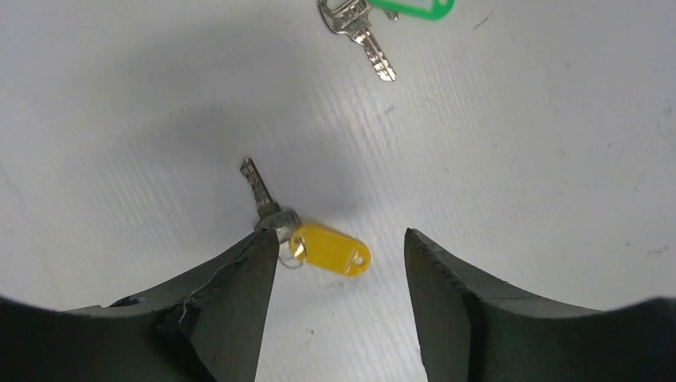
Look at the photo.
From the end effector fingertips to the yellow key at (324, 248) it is 0.8 in.
